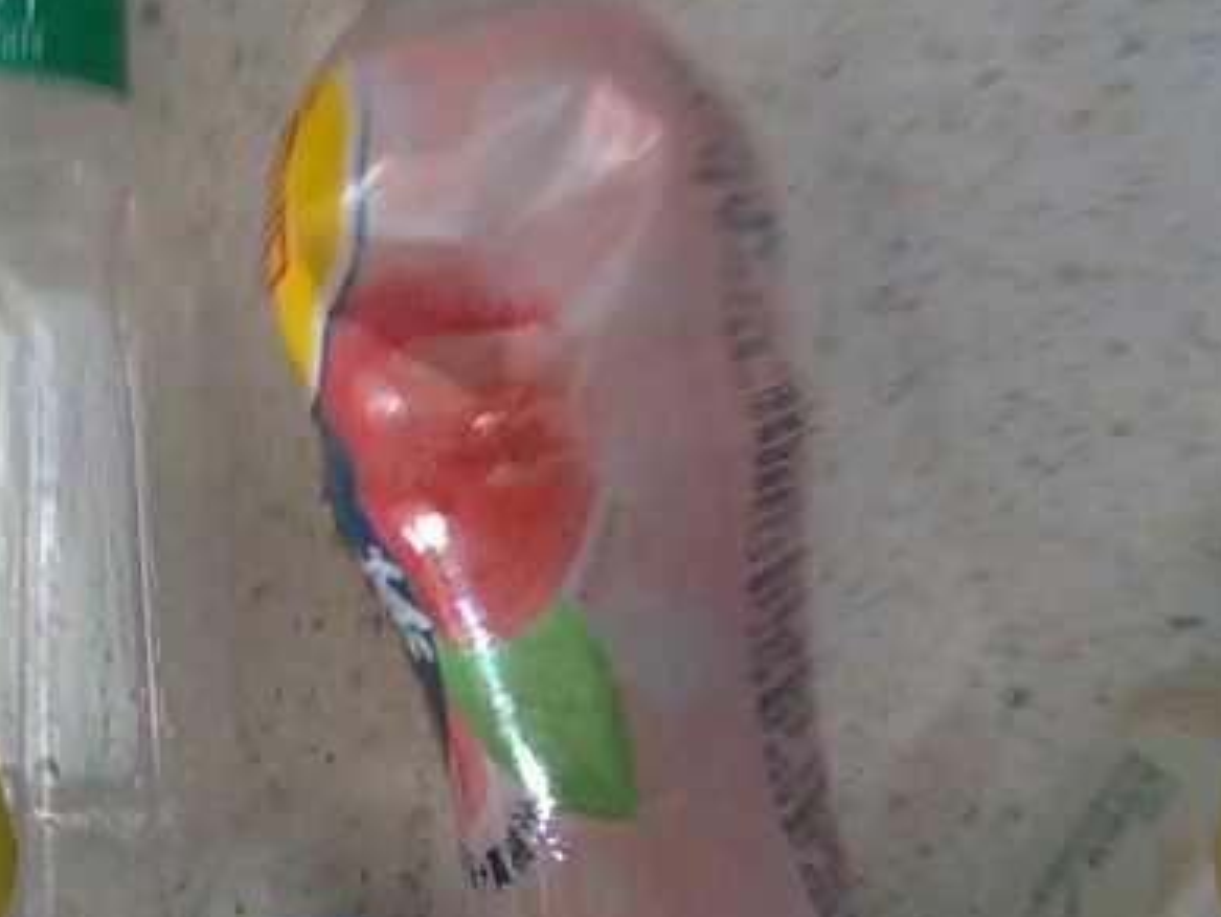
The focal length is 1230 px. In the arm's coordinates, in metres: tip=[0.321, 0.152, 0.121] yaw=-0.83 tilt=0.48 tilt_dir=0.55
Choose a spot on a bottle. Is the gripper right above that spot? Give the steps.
Bottle: pixel (519, 227)
Going straight down, the gripper lands at: (572, 670)
Offset right in the picture ≈ -0.005 m
Offset up in the picture ≈ 0.048 m
Picture right, in the arm's axes = (cos(yaw), sin(yaw)) = (cos(-0.83), sin(-0.83)) = (0.675, -0.738)
Picture up, in the arm's axes = (-sin(yaw), cos(yaw)) = (0.738, 0.675)
Move = offset right × picture right + offset up × picture up = -0.005 × (0.675, -0.738) + 0.048 × (0.738, 0.675) = (0.032, 0.036) m
Goal = tip + move = (0.321, 0.152) + (0.032, 0.036) = (0.353, 0.188) m
Length of the move = √(0.032² + 0.036²) = 0.048 m
Lined up (within 0.02 m)? 0.048 ≥ 0.02, so no
